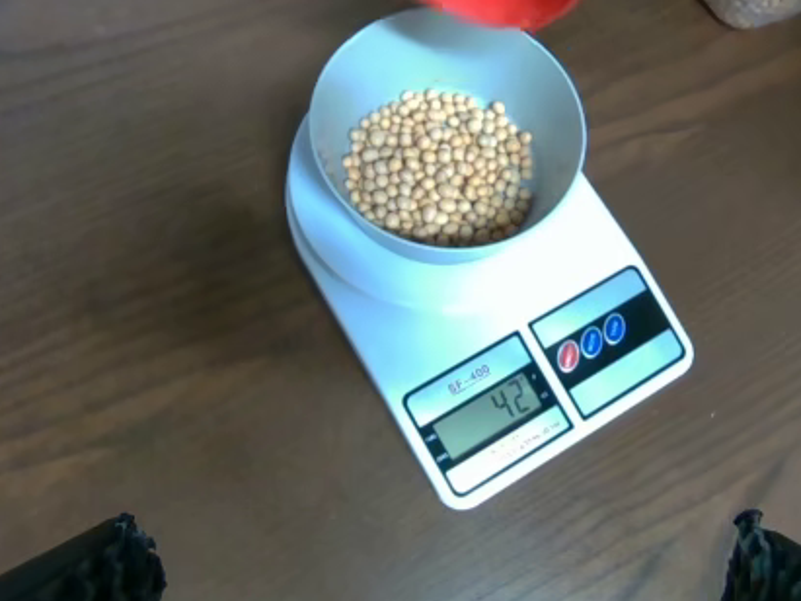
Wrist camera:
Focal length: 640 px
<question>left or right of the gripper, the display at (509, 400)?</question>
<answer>I'd say right.</answer>
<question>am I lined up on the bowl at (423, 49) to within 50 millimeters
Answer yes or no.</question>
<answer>no</answer>
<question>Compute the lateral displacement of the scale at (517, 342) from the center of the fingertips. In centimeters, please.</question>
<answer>Something like 3.5 centimeters to the right.</answer>
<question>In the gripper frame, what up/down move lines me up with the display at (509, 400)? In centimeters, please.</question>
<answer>Move 9.1 centimeters down.</answer>
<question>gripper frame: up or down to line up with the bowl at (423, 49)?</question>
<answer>The gripper should go up.</answer>
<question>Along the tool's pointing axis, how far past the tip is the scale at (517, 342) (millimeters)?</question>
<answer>Around 212 millimeters forward.</answer>
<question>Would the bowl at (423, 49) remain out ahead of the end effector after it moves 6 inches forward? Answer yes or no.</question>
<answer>yes</answer>
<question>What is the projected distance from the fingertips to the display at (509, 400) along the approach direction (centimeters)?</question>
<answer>About 19.5 centimeters.</answer>
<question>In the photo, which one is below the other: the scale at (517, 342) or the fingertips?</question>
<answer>The fingertips appear below the scale at (517, 342) in the photo.</answer>
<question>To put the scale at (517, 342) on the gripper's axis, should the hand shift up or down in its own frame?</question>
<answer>The gripper should go down.</answer>
